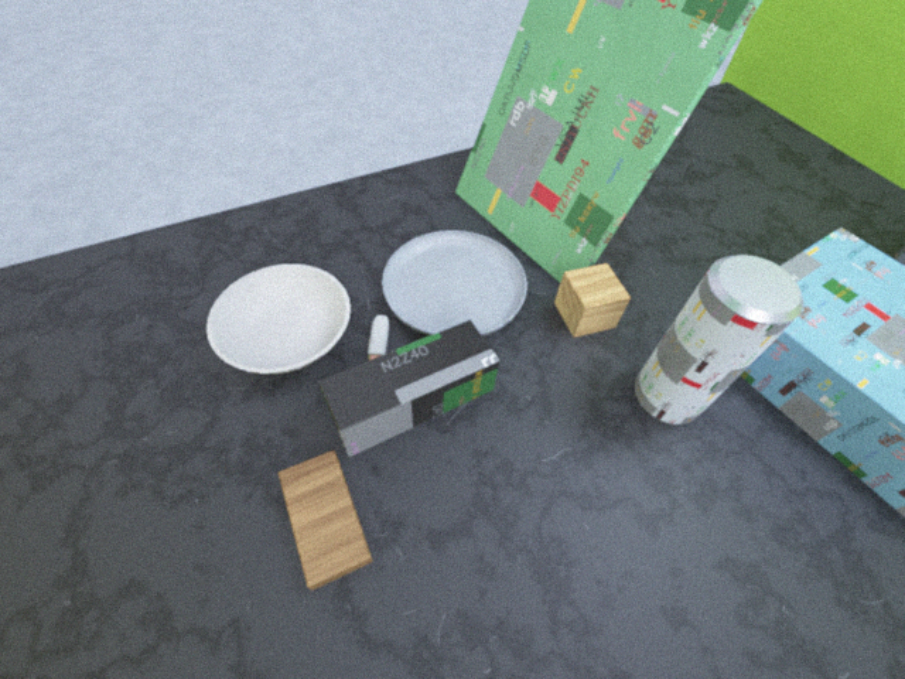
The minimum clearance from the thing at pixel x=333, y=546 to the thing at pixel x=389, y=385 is 0.7cm.
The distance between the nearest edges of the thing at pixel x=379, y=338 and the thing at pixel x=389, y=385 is 1.3cm.
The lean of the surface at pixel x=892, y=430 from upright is 0°.
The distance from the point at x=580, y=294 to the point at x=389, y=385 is 17.4cm.
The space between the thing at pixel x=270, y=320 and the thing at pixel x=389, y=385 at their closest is 2.8cm.
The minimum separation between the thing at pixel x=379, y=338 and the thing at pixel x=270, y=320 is 2.3cm.
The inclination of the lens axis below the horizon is 54°.
